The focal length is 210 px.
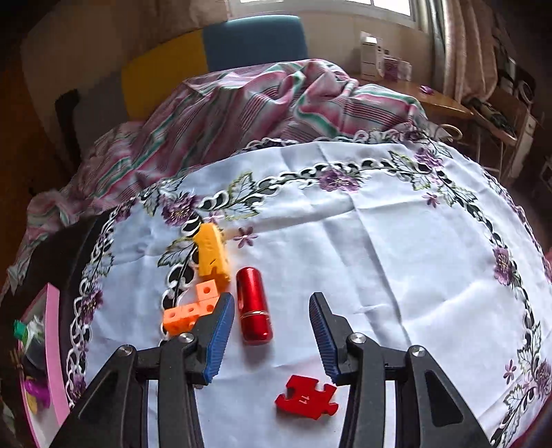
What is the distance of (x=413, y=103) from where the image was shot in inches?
11.96

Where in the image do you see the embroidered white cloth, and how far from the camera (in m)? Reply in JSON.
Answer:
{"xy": [397, 258], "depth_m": 0.197}

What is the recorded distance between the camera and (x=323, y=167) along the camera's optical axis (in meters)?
0.298

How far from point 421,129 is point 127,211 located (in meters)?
0.632

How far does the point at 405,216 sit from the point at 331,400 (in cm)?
22.1

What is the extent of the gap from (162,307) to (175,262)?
60 millimetres

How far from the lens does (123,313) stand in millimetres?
201

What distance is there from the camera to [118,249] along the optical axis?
265 millimetres

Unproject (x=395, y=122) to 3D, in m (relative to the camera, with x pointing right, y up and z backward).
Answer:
(0.250, 0.237, -0.322)

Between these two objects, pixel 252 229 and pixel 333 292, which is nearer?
pixel 333 292

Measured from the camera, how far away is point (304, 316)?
182mm

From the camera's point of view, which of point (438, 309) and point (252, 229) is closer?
point (438, 309)

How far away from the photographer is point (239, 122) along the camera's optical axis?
1.252 feet

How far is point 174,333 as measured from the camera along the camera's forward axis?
170 millimetres

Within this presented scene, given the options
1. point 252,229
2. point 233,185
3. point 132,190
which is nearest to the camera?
point 252,229

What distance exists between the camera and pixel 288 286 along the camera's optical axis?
0.202 meters

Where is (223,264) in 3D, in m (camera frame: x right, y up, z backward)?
(-0.047, -0.024, -0.206)

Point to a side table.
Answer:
[438, 100]

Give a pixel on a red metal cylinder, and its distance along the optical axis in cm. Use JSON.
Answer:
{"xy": [254, 305], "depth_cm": 17.4}

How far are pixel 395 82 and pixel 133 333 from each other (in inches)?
49.61

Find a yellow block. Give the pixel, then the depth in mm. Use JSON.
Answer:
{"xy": [212, 255], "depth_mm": 210}
